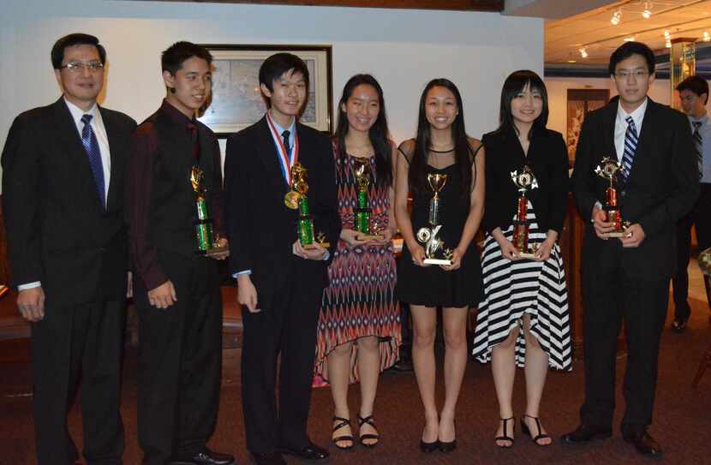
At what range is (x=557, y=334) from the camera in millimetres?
3213

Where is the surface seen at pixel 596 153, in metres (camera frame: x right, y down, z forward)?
(1.08, -0.35, 3.20)

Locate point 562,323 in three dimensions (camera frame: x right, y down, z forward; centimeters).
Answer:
(93, 41, 322)

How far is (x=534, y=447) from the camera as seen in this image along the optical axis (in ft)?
10.8

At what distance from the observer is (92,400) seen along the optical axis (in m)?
2.88

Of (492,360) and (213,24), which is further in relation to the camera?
(213,24)

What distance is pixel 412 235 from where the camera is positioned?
10.2 ft

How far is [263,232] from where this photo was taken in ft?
9.41

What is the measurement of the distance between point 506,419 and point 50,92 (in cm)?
381

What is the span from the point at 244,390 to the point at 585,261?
163 centimetres

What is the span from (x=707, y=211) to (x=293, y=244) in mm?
4344

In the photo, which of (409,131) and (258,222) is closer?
(258,222)

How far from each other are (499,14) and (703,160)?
2.11 m

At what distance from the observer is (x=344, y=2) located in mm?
5383

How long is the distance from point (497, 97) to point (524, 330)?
115 inches

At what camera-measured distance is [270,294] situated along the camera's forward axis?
9.47 ft

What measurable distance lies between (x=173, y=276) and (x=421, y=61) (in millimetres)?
3421

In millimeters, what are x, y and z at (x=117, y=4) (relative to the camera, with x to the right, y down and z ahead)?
(-1689, -1619, 5086)

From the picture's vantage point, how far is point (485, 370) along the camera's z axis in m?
4.60

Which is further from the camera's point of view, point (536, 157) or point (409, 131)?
point (409, 131)

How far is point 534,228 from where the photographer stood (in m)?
3.17
